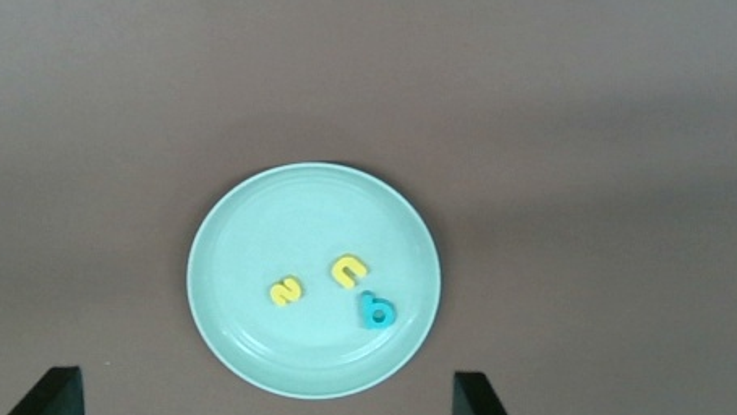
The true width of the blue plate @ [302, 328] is 198 millimetres.
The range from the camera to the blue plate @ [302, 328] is 521 millimetres.
